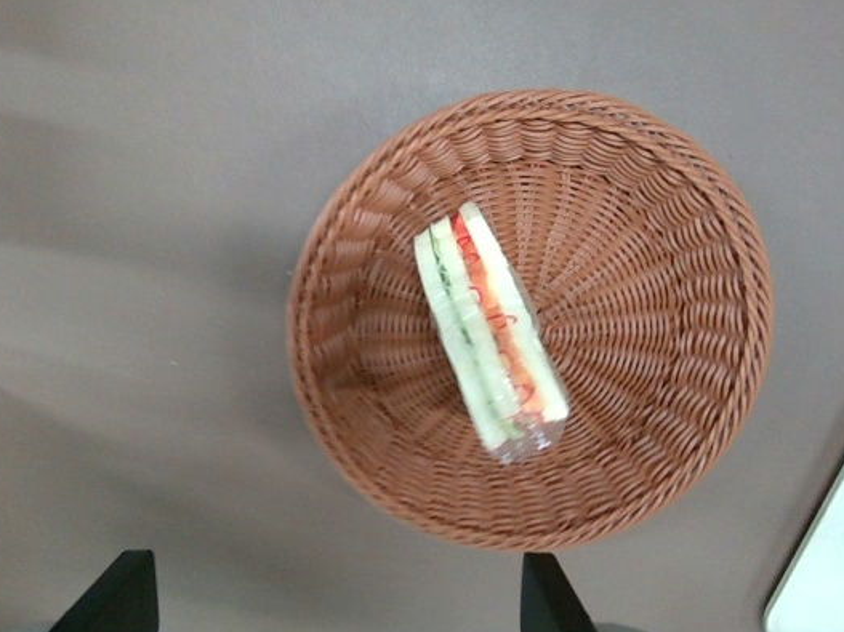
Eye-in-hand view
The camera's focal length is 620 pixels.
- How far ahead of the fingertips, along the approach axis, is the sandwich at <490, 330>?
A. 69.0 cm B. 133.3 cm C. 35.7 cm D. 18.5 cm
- D.
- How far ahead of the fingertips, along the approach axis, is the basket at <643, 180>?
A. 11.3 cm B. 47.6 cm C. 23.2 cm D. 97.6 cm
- C.
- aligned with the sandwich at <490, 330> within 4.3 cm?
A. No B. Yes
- A.
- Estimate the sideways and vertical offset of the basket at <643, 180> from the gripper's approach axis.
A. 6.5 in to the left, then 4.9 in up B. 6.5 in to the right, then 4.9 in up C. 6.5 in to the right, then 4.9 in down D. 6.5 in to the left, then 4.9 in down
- B.
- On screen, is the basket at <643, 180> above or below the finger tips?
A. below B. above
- B.
